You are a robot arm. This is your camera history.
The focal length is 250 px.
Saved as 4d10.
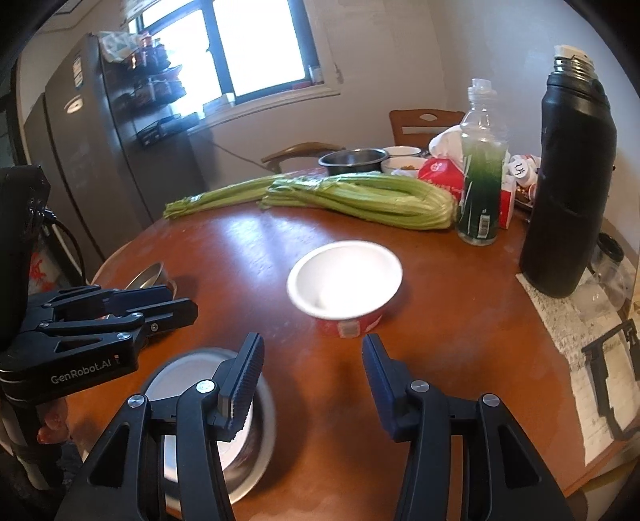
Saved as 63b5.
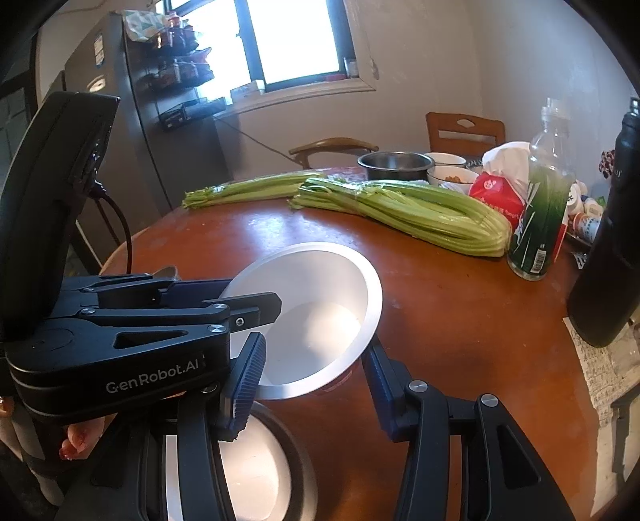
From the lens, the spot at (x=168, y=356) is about 60 mm away.
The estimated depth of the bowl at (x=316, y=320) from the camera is 169 mm.
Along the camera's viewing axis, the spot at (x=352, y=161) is 1238 mm out.
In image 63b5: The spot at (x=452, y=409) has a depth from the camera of 66 mm.
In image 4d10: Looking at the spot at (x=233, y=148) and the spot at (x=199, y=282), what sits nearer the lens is the spot at (x=199, y=282).
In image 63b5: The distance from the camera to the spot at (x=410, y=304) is 256 mm.
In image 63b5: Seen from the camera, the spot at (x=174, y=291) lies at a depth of 135 mm.
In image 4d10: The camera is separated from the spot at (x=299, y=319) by 269 mm.
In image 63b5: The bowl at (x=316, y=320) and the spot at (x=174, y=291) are 97 mm apart.
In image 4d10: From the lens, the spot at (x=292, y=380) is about 212 mm away.
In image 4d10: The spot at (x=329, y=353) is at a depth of 228 mm.
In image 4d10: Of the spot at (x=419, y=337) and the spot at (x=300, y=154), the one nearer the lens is the spot at (x=419, y=337).
